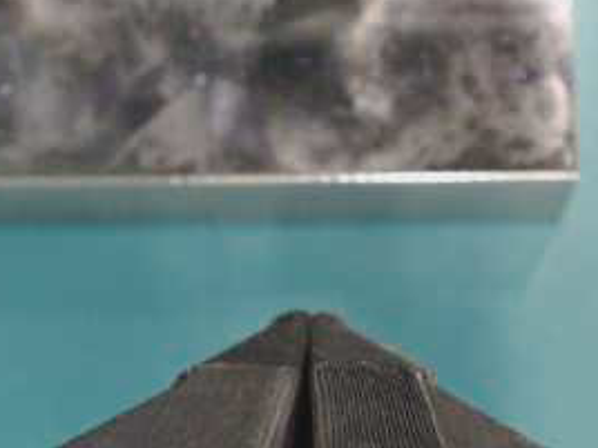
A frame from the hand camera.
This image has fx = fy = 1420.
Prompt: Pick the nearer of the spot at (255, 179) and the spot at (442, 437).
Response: The spot at (442, 437).

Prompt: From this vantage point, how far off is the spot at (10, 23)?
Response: 295 millimeters.

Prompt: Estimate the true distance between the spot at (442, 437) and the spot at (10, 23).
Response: 208 millimeters.

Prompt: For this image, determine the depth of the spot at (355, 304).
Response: 293 millimeters.

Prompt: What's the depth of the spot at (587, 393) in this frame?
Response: 284 millimeters.

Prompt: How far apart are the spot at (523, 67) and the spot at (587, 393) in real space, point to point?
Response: 67 millimeters.

